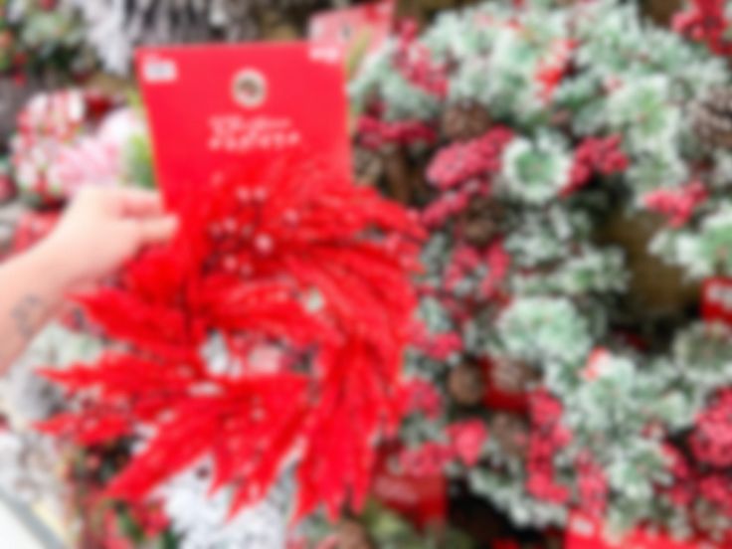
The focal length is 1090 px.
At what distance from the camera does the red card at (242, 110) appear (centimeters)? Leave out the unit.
86.8

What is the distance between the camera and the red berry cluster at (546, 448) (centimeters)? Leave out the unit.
93.1

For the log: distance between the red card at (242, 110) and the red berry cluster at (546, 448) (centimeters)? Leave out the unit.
38.2

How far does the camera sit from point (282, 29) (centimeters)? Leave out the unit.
132.6

